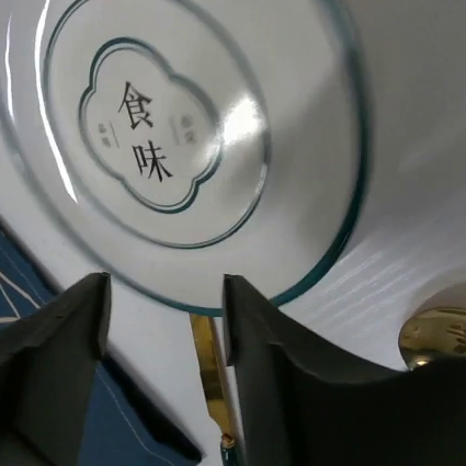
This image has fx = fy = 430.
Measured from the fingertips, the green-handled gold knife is 11 cm away.
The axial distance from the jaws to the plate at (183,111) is 8 cm.
